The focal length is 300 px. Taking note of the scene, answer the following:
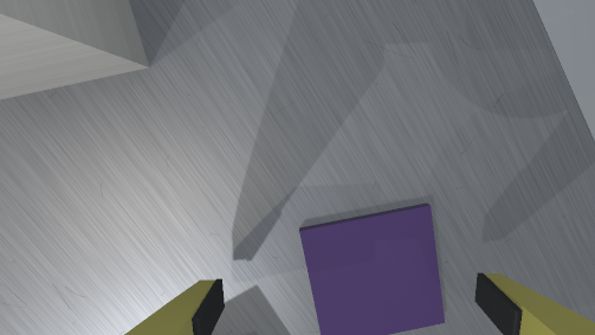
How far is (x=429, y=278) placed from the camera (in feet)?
0.36

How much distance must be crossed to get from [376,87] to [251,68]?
44 mm

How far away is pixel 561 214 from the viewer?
108 mm

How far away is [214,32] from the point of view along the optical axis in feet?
0.34

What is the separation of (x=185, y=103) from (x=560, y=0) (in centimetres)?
115.3

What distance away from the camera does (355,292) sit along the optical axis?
111 mm

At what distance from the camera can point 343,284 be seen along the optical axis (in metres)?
0.11

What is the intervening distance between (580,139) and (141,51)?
159 mm

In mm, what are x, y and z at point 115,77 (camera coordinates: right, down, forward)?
(-60, -30, 106)

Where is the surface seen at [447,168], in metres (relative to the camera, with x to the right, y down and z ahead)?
(0.056, 0.001, 0.107)

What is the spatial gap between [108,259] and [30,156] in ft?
0.14

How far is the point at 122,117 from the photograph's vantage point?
0.11 meters

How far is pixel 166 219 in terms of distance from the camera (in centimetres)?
11.3

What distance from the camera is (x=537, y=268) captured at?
0.11 m

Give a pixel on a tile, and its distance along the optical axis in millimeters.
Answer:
[374,275], 110 millimeters
